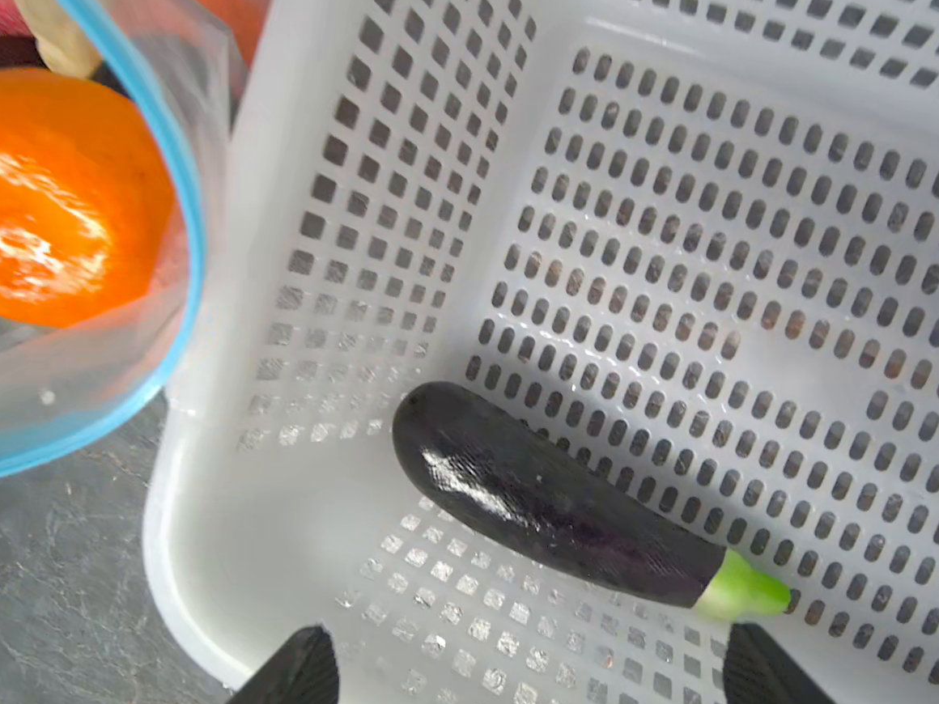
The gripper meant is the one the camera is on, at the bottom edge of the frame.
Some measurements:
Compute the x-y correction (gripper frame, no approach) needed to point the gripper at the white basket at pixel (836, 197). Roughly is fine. right 120 mm, up 45 mm
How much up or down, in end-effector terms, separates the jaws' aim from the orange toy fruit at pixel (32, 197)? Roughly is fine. up 62 mm
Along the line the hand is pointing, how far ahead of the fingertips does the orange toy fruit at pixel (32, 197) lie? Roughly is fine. 65 mm
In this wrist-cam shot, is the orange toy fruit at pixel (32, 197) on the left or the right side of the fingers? left
